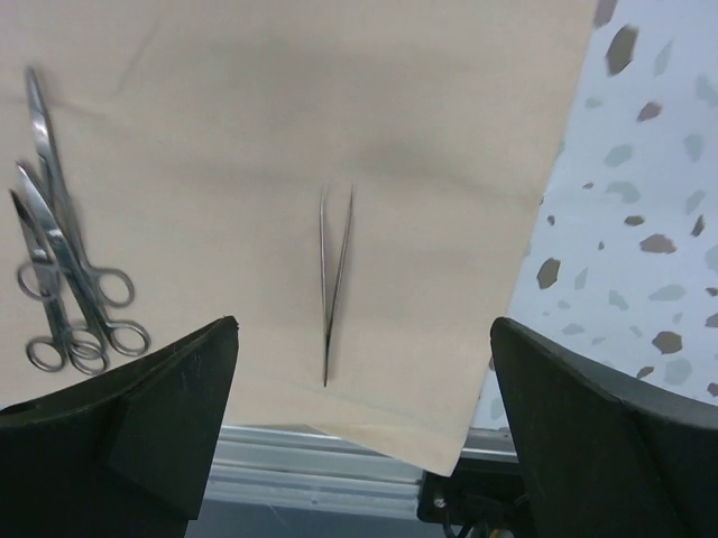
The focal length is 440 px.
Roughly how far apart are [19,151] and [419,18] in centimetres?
21.9

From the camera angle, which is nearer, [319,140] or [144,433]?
[144,433]

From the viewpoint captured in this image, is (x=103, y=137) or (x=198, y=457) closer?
(x=198, y=457)

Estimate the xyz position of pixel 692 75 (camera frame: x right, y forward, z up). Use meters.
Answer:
(0.153, 0.206, 0.095)

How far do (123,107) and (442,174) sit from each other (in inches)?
6.51

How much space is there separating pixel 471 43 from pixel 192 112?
0.139 metres

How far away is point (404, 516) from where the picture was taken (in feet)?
1.206

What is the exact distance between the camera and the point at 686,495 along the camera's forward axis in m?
0.061

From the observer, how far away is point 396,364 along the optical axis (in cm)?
29.1

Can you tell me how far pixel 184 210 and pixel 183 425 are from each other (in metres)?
0.168

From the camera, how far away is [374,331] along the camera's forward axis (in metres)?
0.279

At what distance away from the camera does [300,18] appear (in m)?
0.199

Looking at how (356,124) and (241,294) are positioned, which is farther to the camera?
(241,294)

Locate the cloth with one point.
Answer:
(226, 135)

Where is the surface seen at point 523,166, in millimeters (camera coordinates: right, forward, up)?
(80, 227, 57)

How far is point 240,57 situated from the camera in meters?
0.207

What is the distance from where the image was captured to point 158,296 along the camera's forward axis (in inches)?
10.80

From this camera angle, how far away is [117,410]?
78 mm
